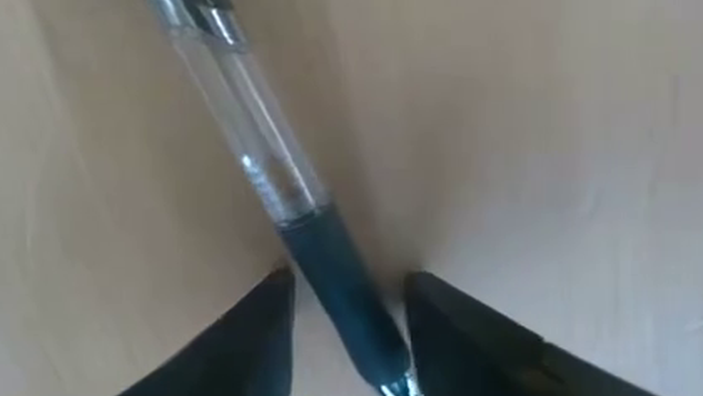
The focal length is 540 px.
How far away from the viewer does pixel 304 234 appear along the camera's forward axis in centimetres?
8.7

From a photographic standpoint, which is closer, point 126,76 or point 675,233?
point 126,76

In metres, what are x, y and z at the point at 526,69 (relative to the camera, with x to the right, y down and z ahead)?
(0.026, -0.019, 0.086)

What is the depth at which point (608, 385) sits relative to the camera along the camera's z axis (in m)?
0.07

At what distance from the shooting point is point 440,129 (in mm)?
87

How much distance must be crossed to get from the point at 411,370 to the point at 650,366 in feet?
0.15

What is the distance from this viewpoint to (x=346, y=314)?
0.09 metres

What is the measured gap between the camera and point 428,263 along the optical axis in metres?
0.10

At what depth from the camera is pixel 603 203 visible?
0.10 m

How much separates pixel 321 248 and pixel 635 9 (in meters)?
0.06

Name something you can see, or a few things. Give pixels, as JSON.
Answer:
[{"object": "clear pen", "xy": [256, 164]}]

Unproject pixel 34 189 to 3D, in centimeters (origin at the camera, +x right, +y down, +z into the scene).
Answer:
(-5.1, -0.1, 8.2)

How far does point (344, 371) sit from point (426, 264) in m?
0.03

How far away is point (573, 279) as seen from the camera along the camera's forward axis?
0.326ft

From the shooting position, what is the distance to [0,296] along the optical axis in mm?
92

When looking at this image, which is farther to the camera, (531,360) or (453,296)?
(453,296)
